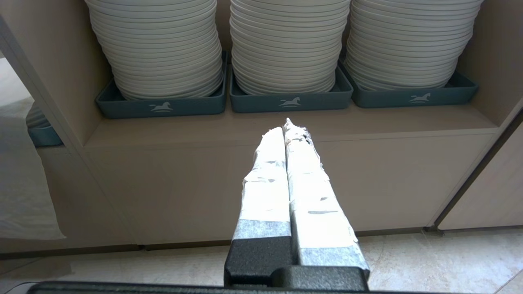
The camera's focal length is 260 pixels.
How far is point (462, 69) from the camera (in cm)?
57.2
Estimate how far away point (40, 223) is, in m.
0.549
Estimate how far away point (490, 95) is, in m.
0.516
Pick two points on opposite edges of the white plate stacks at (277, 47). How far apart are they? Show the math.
True size ≈ 22.0 cm
Opposite edges: (232, 47), (341, 47)
Size in pixels = 341 - 232 = 109 px
